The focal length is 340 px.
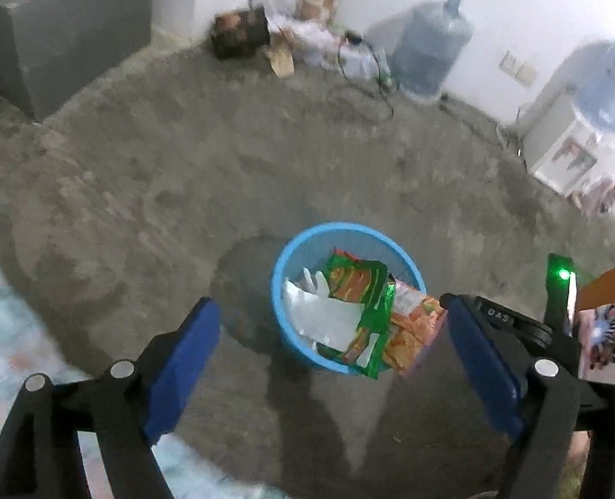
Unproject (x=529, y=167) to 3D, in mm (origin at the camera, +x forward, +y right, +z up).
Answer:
(1217, 965, 338)

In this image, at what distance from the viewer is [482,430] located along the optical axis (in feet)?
2.137

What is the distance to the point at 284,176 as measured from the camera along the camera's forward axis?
0.874 meters

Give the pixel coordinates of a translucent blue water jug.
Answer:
(431, 50)

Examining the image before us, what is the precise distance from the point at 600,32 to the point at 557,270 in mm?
1379

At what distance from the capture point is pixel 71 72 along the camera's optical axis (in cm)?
76.1

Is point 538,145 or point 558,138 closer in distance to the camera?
point 558,138

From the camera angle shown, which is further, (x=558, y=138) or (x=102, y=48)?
(x=558, y=138)

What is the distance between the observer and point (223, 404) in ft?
1.912

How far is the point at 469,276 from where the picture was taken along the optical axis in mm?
859

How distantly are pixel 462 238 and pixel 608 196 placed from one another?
1.099m

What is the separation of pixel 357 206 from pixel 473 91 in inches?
37.51

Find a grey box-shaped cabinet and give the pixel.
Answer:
(69, 28)

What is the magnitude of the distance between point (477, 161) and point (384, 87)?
475 mm

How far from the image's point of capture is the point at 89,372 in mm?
534

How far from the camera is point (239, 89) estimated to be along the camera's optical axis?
1.009 metres

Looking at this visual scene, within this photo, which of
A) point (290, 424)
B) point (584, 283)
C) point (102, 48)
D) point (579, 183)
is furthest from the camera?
point (579, 183)

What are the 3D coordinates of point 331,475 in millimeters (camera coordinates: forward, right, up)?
(554, 35, -444)

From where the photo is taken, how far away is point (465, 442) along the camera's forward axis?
63.1cm
